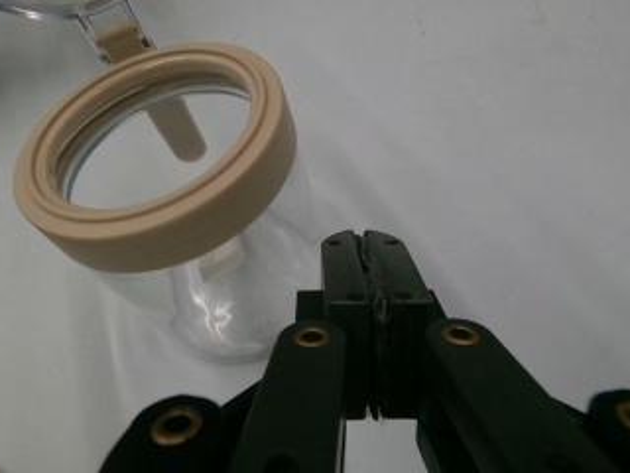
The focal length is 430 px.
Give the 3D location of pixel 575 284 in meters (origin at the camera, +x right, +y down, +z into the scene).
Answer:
(0.103, 0.019, 0.166)

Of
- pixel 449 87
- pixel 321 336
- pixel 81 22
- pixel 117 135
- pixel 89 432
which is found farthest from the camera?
pixel 117 135

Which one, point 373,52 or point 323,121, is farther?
point 373,52

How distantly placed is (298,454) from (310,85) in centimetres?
25.2

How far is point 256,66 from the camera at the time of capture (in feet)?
0.41

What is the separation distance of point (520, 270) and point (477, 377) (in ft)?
0.43

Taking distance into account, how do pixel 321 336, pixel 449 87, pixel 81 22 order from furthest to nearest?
pixel 449 87, pixel 81 22, pixel 321 336

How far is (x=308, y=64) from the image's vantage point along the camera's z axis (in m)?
0.28

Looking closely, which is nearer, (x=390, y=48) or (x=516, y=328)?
(x=516, y=328)

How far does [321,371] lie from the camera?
6.2cm

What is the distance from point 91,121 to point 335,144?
0.419 ft

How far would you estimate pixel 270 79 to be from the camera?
4.74 inches

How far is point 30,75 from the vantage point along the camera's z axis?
1.101 ft

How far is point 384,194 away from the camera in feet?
0.69

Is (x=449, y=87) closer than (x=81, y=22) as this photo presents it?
No

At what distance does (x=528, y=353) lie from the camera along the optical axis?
0.15 m

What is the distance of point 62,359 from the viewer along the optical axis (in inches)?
7.53

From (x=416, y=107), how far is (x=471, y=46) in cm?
6.5

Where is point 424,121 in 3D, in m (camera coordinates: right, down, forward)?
(0.060, -0.063, 0.233)

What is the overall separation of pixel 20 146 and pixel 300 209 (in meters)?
0.21

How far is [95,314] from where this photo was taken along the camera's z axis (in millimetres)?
202

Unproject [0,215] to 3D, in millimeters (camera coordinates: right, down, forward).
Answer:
(-184, -12, 252)

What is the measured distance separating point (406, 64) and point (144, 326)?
21.1cm
